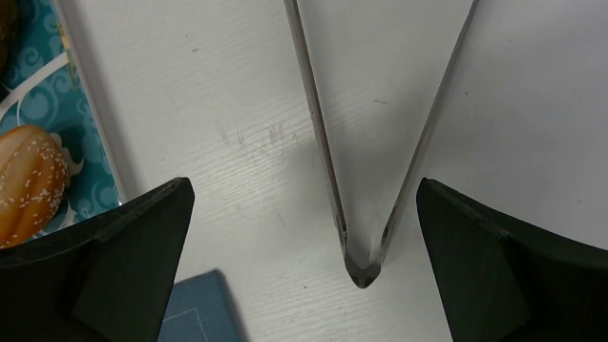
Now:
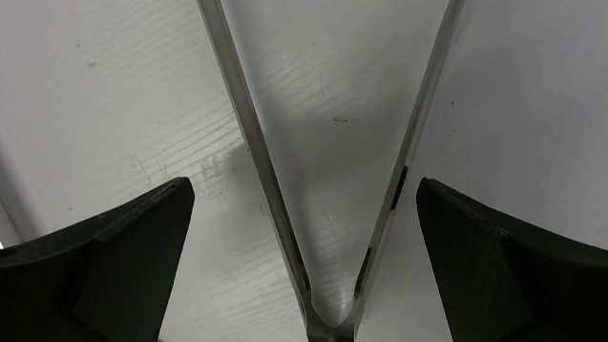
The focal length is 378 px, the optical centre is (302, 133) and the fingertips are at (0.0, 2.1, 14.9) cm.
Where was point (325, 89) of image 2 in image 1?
[370, 79]
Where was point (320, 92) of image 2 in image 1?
[366, 80]
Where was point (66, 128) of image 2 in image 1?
[168, 97]
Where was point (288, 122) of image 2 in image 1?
[341, 102]
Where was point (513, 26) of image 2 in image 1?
[514, 37]
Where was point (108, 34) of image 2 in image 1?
[210, 29]
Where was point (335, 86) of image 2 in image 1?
[378, 78]
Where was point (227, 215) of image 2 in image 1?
[286, 171]
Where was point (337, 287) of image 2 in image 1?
[368, 234]
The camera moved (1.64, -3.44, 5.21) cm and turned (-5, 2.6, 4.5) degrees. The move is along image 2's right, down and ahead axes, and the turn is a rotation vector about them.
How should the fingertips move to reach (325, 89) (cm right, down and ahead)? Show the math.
In image 1: (370, 79)
Lens distortion: small
Without the rotation = (370, 79) rotated by (5, -2.6, -4.5) degrees = (348, 41)
Shift in y = 41 - 89 = -48 px
Pixels from centre = 41 - 133 = -92 px
Depth = (focal length * move down - pixels from centre * move ahead) / shift = (378 * (-3.44) - (-92) * 5.21) / (-48) = (-1300.32 - (-479.32)) / (-48) = -821 / (-48) = 17.1 cm
Right of the camera = (x - centre x) * depth / focal length = (325 - 302) * 17.1 / 378 = 1.0 cm
Down from the camera = (y - centre y) * depth / focal length = (89 - 133) * 17.1 / 378 = -2.0 cm
From the fingertips = (right, down, depth) - fingertips = (1.0, -2.0, 17.1) - (0.0, 2.1, 14.9) = (1.0, -4.1, 2.2) cm
Would closing now pinch that exact spot? no
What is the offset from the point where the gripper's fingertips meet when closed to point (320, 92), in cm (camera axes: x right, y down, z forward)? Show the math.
In image 1: (366, 80)
Lens distortion: small
Without the rotation = (366, 80) rotated by (5, -2.6, -4.5) degrees = (344, 42)
Shift in y = 42 - 92 = -50 px
Pixels from centre = 42 - 133 = -91 px
Depth = (focal length * move down - pixels from centre * move ahead) / shift = (378 * (-3.44) - (-91) * 5.21) / (-50) = (-1300.32 - (-474.11)) / (-50) = -826.21 / (-50) = 16.5 cm
Right of the camera = (x - centre x) * depth / focal length = (320 - 302) * 16.5 / 378 = 0.8 cm
Down from the camera = (y - centre y) * depth / focal length = (92 - 133) * 16.5 / 378 = -1.8 cm
From the fingertips = (right, down, depth) - fingertips = (0.8, -1.8, 16.5) - (0.0, 2.1, 14.9) = (0.8, -3.9, 1.6) cm
Would closing now pinch that exact spot? no
